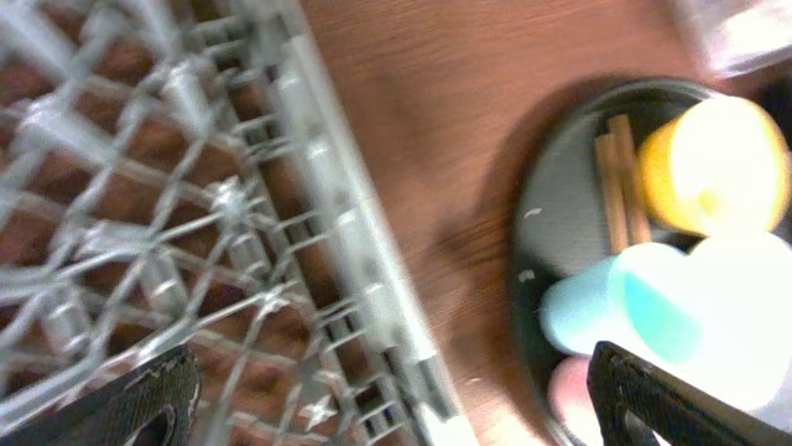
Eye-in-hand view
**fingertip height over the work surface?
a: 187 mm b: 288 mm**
a

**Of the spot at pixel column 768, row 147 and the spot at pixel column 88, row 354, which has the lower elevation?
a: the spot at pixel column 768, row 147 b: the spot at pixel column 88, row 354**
b

